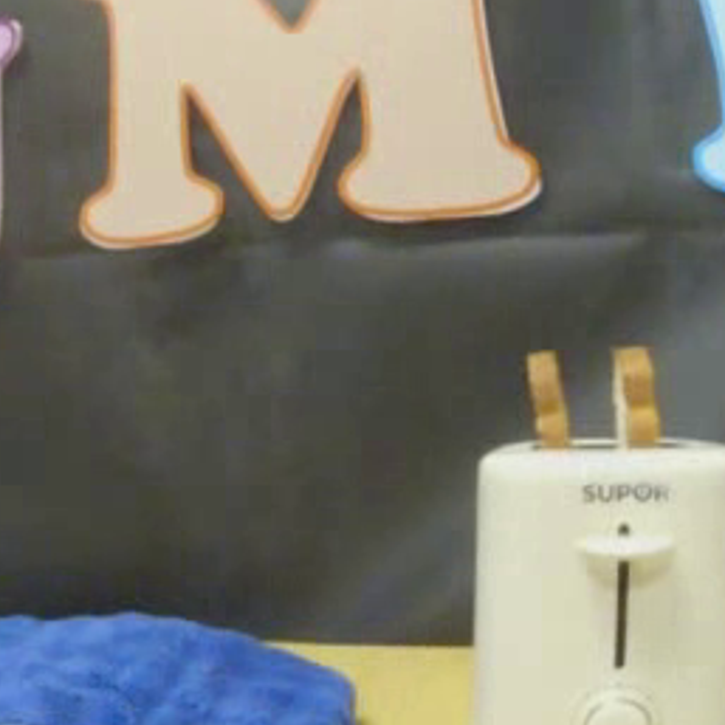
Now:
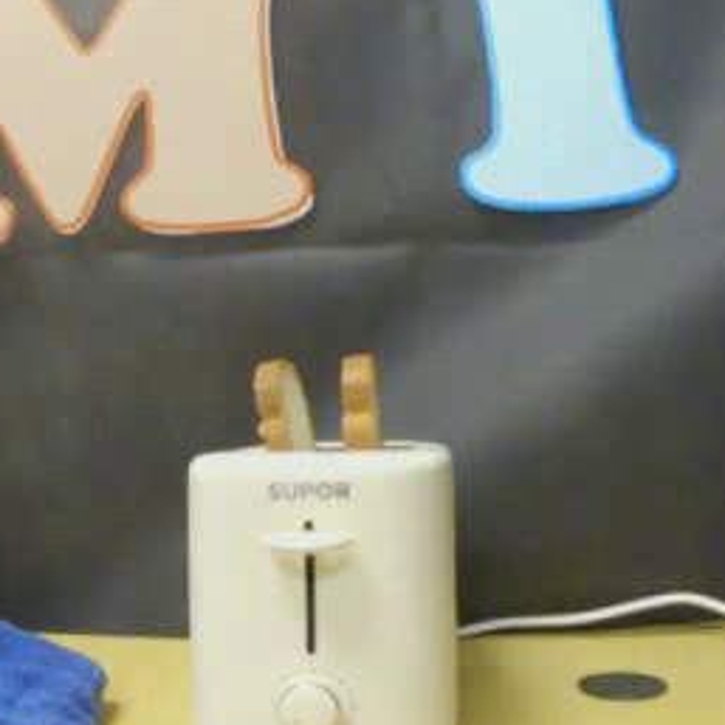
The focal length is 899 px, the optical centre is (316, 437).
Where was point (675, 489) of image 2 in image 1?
out of view
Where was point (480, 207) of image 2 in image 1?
[716, 194]
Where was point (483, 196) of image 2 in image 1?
[719, 182]
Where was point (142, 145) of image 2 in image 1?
[357, 127]
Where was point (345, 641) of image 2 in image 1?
[656, 653]
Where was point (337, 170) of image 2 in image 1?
[562, 155]
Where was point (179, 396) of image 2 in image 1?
[404, 391]
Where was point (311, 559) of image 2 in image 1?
[626, 567]
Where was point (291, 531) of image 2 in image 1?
[607, 536]
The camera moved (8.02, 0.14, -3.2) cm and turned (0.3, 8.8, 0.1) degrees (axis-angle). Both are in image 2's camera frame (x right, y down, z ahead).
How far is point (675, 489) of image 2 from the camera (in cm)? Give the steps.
In image 1: out of view, so can't triangulate
Depth by eye ≈ 74.0 cm
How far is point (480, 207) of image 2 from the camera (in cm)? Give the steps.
In image 1: (716, 194)
Lens distortion: too large to triangulate
Depth by eye ≈ 76.2 cm
